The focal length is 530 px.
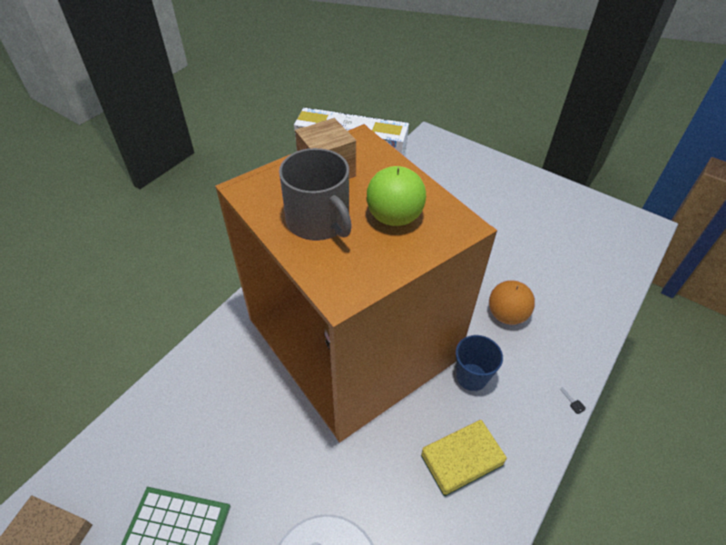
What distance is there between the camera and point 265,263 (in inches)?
36.07

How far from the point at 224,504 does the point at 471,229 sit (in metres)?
0.532

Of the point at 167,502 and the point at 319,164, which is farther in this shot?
the point at 167,502

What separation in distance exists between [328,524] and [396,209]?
458mm

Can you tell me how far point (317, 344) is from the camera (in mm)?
962

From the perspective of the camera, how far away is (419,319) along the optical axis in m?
0.737

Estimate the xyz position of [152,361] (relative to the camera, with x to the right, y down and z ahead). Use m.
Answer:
(-0.726, 0.308, 1.831)

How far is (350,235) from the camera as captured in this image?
0.698 m

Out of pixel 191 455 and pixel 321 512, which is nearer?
pixel 321 512

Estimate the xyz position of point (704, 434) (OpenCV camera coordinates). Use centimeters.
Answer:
(108.4, 51.4, 168.7)

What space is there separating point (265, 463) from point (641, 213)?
0.976 metres

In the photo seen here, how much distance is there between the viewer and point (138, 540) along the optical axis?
74.4 centimetres

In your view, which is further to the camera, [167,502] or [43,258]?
[43,258]

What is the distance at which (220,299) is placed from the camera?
2.008 metres

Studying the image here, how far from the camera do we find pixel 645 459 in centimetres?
163.4

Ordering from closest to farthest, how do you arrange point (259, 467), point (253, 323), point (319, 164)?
point (319, 164) < point (259, 467) < point (253, 323)

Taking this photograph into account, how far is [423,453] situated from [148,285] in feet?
5.072

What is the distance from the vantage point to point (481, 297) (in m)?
1.050

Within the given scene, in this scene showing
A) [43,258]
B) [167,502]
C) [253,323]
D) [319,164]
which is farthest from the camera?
[43,258]

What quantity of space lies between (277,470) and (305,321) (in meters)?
0.275

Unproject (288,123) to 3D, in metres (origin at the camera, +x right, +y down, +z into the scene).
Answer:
(-0.387, -0.772, 2.749)

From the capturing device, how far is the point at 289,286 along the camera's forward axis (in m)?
1.001

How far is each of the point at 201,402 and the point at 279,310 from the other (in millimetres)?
219
